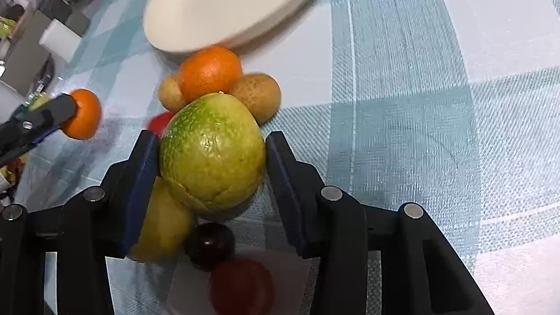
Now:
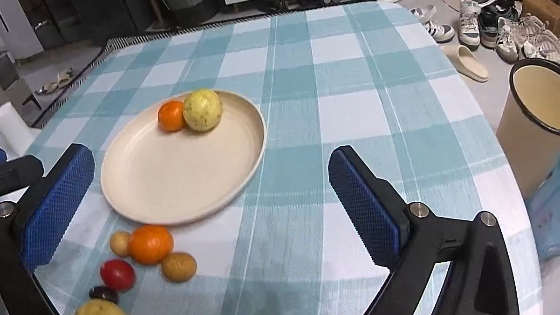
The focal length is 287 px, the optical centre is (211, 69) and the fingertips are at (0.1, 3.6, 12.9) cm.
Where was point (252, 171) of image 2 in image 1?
out of view
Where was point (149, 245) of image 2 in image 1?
[205, 72]
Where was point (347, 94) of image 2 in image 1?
out of view
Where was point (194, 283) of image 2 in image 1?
[283, 121]
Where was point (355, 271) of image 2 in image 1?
[515, 64]
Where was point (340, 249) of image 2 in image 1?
[480, 33]
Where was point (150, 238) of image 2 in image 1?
[205, 62]
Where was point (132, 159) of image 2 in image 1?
out of view
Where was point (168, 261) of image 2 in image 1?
[236, 88]
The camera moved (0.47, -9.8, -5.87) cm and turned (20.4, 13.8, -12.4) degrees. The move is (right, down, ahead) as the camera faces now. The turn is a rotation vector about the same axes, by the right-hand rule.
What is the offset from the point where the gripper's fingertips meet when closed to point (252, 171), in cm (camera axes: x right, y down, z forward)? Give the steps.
Match in image 1: out of view, so can't triangulate
Estimated depth ≈ 25.8 cm
Right of the camera ≈ 3.9 cm
Down from the camera ≈ 9.6 cm
From the fingertips = (right, down, depth) - fingertips = (3.9, 9.6, 25.8) - (0.1, 3.6, 12.9) = (3.8, 6.0, 12.9) cm
Would closing now pinch that exact spot? no
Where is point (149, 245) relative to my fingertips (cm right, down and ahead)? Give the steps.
Match in image 1: (205, 72)
Lens distortion: too large to triangulate
Estimated depth ≈ 21.4 cm
Right of the camera ≈ -5.5 cm
Down from the camera ≈ 15.4 cm
From the fingertips = (right, down, depth) - fingertips = (-5.5, 15.4, 21.4) - (0.1, 3.6, 12.9) = (-5.6, 11.8, 8.5) cm
Would closing now pinch that exact spot? no
